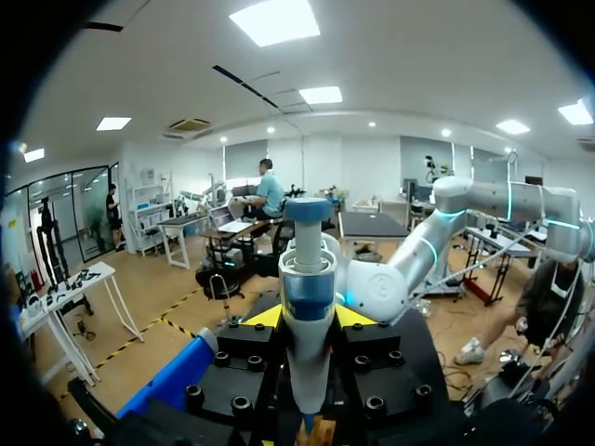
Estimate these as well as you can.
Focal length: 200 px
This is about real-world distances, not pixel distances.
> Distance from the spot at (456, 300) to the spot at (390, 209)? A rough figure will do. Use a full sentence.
Measured in 3D, the distance from the spot at (390, 209) to the spot at (456, 300) is 3.4 meters.
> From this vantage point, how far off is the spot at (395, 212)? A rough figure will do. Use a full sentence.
The range from the camera to the spot at (395, 212) is 4.8 meters.
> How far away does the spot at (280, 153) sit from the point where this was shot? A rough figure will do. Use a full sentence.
Along the camera's viewing axis, the spot at (280, 153) is 5.3 meters out.
